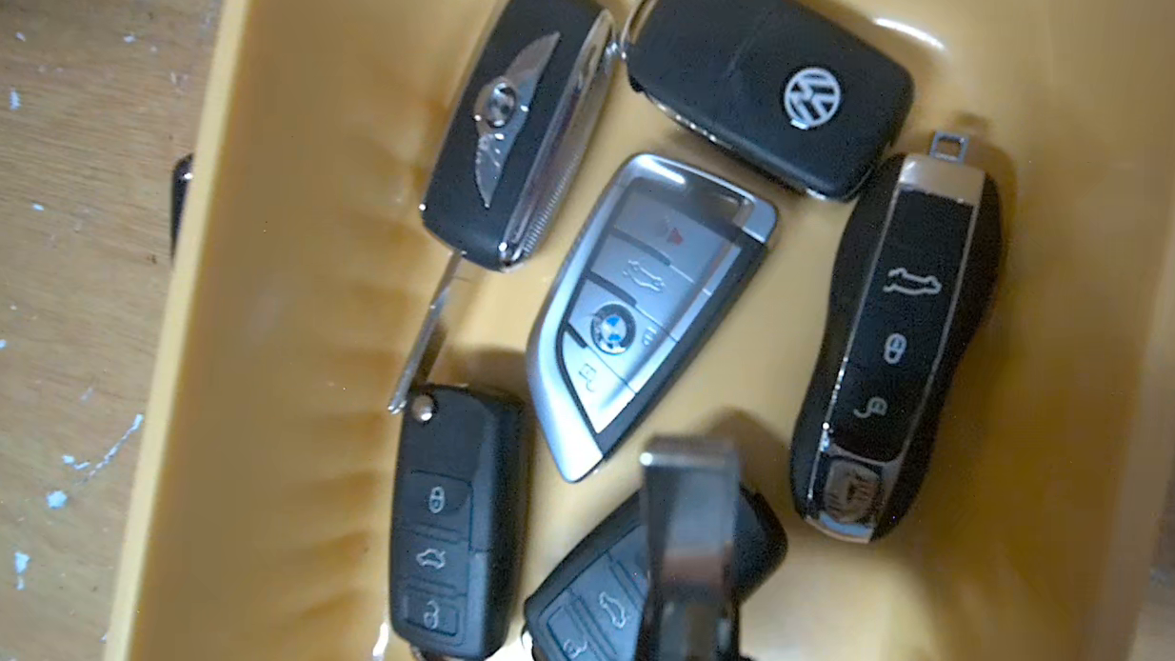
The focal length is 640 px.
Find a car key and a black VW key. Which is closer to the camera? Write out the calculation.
Car key: pixel (924, 233), depth ≈ 13.0 cm
Black VW key: pixel (460, 471), depth ≈ 15.7 cm
Compare the depths: 13.0 < 15.7
Closer: car key
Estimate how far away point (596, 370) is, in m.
0.15
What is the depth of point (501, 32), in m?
0.16
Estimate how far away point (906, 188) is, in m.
0.13
